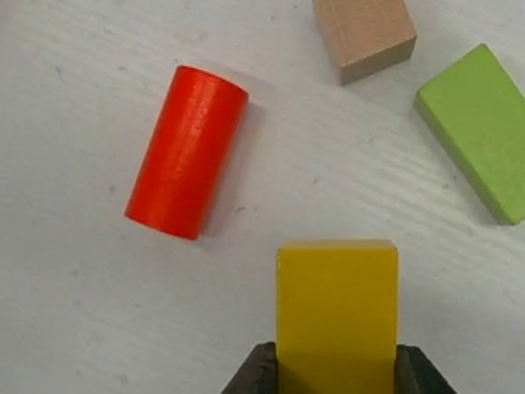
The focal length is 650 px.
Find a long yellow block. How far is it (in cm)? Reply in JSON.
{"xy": [337, 285], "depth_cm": 12.9}
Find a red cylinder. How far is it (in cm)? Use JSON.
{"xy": [171, 201], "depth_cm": 19.2}
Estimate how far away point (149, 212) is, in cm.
19.2
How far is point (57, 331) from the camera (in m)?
0.216
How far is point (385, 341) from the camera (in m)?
0.130
